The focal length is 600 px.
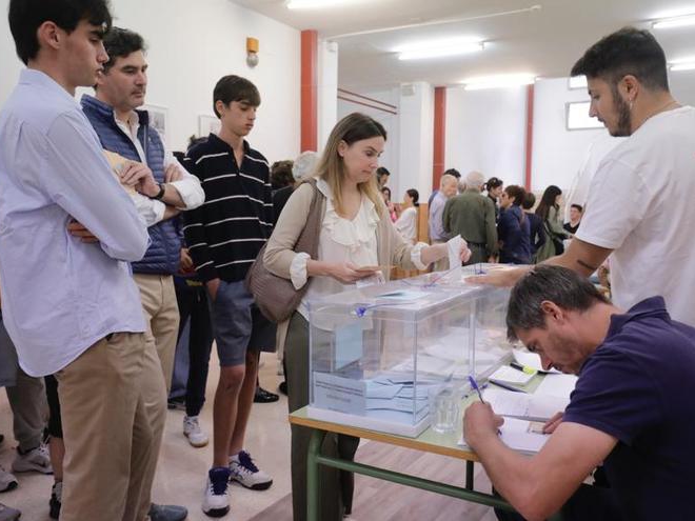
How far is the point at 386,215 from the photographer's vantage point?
7.48 ft

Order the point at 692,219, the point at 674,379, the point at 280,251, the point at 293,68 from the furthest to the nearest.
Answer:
the point at 293,68
the point at 280,251
the point at 692,219
the point at 674,379

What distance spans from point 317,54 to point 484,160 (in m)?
5.95

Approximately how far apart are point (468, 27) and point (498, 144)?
5.51 meters

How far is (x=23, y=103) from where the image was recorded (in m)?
1.29

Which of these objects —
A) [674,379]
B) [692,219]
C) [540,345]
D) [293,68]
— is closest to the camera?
[674,379]

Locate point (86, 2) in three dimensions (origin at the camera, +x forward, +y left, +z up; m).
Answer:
(1.34, 0.57, 0.57)

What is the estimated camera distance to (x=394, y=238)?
2306 millimetres

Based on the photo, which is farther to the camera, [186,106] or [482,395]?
[186,106]

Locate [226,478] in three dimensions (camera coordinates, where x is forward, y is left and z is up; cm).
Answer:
(255, 51, -92)

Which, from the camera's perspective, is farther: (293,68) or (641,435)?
(293,68)

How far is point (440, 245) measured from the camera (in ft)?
7.31

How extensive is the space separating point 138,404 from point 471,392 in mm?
941

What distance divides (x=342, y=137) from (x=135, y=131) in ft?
2.40

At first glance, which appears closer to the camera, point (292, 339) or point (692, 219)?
point (692, 219)

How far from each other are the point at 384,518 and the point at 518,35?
6.81 metres

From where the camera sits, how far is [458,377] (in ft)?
6.07

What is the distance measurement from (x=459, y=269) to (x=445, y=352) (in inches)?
12.9

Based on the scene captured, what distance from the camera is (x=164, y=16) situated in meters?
5.41

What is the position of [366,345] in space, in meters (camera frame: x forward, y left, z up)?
(1.82, -0.06, -0.26)

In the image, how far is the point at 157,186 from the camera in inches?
71.4

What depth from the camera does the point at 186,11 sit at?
18.5ft

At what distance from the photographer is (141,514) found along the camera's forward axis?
187 cm
